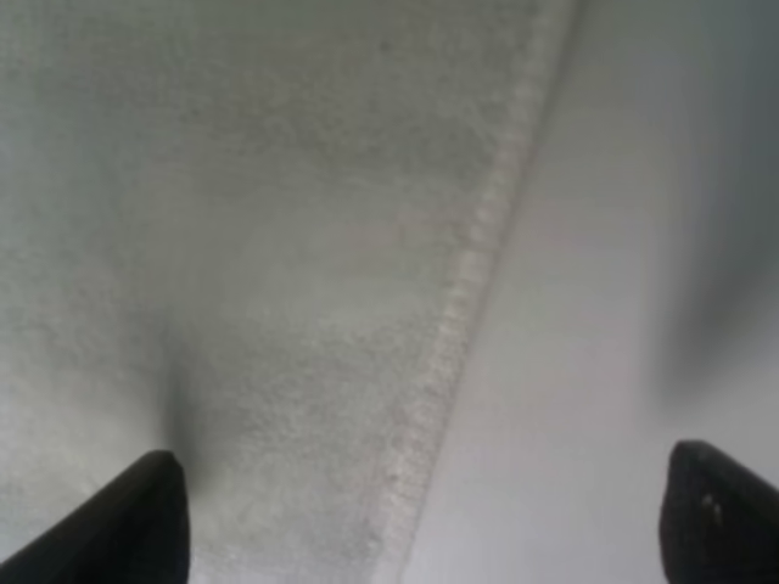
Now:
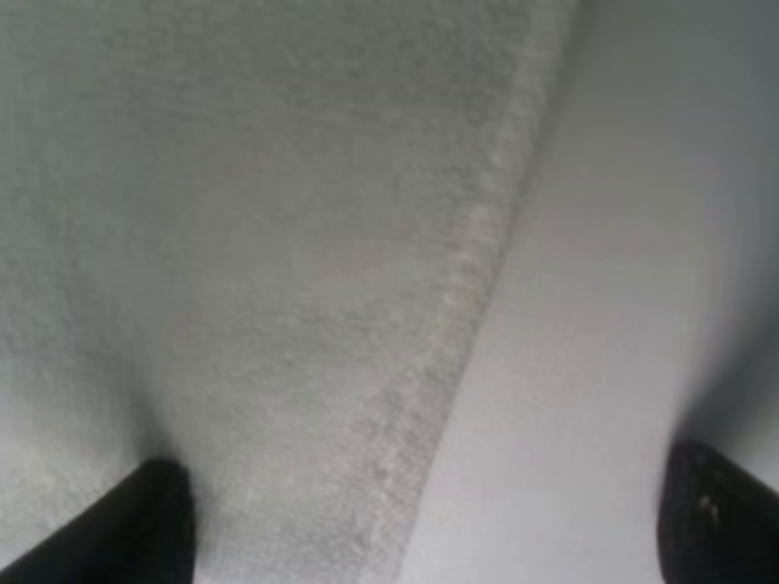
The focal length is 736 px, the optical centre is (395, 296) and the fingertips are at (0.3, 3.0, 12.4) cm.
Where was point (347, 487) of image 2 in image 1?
[359, 495]
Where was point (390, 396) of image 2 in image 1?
[395, 412]
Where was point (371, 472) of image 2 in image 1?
[381, 479]
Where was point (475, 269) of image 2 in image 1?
[466, 303]
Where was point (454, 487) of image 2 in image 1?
[456, 486]
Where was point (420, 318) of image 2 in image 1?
[420, 344]
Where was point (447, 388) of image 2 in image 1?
[446, 401]
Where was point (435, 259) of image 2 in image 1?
[432, 295]
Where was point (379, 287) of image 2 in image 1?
[384, 317]
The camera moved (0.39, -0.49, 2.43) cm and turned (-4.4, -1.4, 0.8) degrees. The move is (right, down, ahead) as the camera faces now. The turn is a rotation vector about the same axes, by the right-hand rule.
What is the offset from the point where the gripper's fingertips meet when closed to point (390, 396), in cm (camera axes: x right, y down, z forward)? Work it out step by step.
In image 1: (395, 412)
Lens distortion: small
Corrected for the turn = (395, 412) rotated by (4.4, 1.4, -0.8) degrees = (414, 355)
Parallax in y = 355 - 396 = -41 px
Pixels from centre = 355 - 296 = 59 px
Depth = (focal length · move down - pixels from centre · move ahead) / parallax = (736 · (-0.49) - 59 · 2.43) / (-41) = (-360.64 - 143.37) / (-41) = -504.01 / (-41) = 12.3 cm
Right of the camera = (x - centre x) · depth / focal length = (390 - 395) · 12.3 / 736 = -0.1 cm
Down from the camera = (y - centre y) · depth / focal length = (396 - 296) · 12.3 / 736 = 1.7 cm
From the fingertips = (right, down, depth) - fingertips = (-0.1, 1.7, 12.3) - (0.3, 3.0, 12.4) = (-0.4, -1.3, -0.1) cm
Between the fingers? maybe
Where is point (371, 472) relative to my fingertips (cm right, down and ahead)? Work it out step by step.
In image 1: (381, 479)
Lens distortion: small
Corrected for the turn = (381, 479) rotated by (4.4, 1.4, -0.8) degrees = (401, 420)
Parallax in y = 420 - 472 = -52 px
Pixels from centre = 420 - 296 = 124 px
Depth = (focal length · move down - pixels from centre · move ahead) / parallax = (736 · (-0.49) - 124 · 2.43) / (-52) = (-360.64 - 301.32) / (-52) = -661.96 / (-52) = 12.7 cm
Right of the camera = (x - centre x) · depth / focal length = (371 - 395) · 12.7 / 736 = -0.4 cm
Down from the camera = (y - centre y) · depth / focal length = (472 - 296) · 12.7 / 736 = 3.0 cm
From the fingertips = (right, down, depth) - fingertips = (-0.4, 3.0, 12.7) - (0.3, 3.0, 12.4) = (-0.7, 0.0, 0.3) cm
Between the fingers? yes
